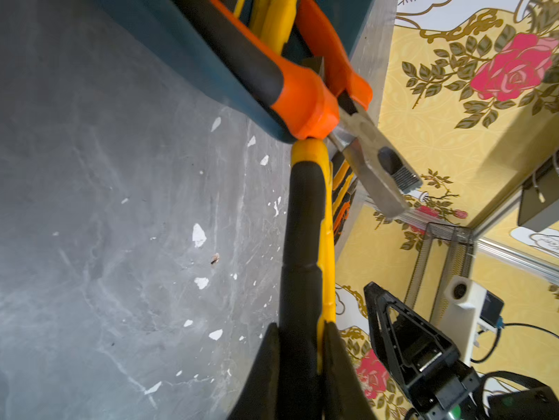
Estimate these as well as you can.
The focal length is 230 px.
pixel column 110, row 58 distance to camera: 0.105 m
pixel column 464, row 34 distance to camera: 0.412 m
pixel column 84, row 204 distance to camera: 0.118 m
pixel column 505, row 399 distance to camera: 0.213 m
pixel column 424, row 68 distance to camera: 0.493 m
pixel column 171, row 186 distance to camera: 0.153 m
